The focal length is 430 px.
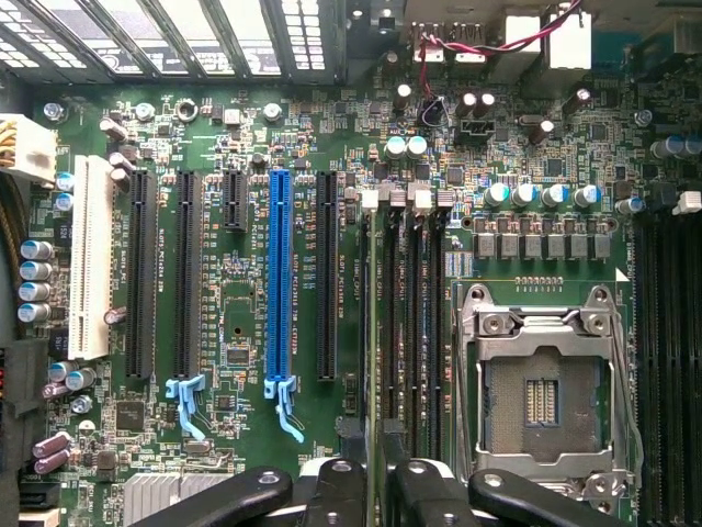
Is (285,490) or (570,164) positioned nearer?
(285,490)

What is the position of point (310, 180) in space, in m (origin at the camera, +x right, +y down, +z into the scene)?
(-0.018, -0.040, 0.196)

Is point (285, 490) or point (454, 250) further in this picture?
point (454, 250)

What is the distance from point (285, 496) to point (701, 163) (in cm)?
23.1

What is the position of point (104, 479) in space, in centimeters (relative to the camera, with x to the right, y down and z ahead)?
(-10.9, 9.4, 19.0)

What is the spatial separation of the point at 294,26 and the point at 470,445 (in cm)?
18.3

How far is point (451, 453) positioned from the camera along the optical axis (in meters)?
0.19

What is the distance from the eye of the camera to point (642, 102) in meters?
0.20

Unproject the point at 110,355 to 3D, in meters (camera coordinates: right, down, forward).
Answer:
(-0.108, 0.039, 0.193)

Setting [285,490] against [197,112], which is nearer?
[285,490]

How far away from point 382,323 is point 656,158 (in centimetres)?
14.9

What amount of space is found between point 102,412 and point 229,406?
0.06 metres

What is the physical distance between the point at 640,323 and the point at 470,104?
0.410 feet

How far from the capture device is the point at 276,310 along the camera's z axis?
0.614 feet

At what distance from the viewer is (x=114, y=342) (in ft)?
0.63

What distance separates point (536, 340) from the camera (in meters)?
0.19

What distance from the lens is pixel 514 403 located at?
7.50 inches

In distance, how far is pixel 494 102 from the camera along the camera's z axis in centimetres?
19.9

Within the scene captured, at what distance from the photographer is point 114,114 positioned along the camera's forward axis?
0.645 feet

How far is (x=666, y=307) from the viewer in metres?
0.19

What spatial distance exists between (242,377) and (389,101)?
0.14m
